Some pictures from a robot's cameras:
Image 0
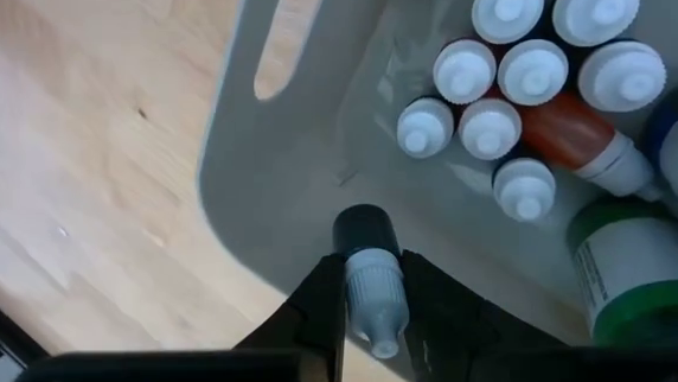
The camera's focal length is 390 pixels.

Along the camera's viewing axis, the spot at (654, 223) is 0.110m out.
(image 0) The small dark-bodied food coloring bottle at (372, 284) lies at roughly 0.087m from the camera.
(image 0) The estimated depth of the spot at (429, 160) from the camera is 0.155m.
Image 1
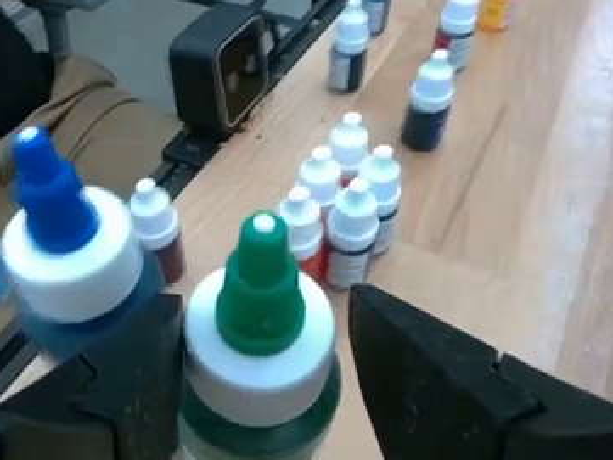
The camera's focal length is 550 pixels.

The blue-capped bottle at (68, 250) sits 0.103m from the camera.
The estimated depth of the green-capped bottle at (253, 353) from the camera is 0.094m.
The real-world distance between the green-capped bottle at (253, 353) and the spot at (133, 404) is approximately 0.032m.
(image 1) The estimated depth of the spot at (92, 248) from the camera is 0.105m.
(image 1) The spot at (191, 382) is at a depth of 0.101m.
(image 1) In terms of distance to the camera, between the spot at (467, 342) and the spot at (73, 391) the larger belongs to the spot at (467, 342).
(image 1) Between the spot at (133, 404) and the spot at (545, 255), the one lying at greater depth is the spot at (545, 255).
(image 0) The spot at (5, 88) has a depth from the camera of 0.250m.
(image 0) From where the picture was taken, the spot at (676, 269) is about 0.093m away.
